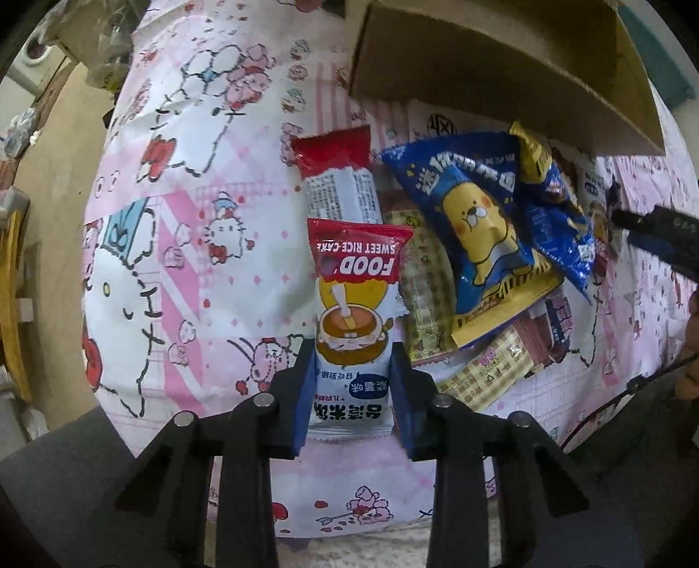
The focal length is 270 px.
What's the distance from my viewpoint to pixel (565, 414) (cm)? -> 14.4
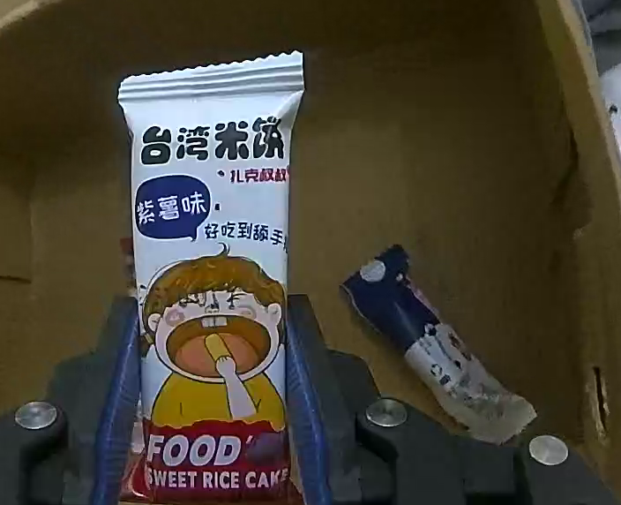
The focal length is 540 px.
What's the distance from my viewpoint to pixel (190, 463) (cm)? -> 10.3
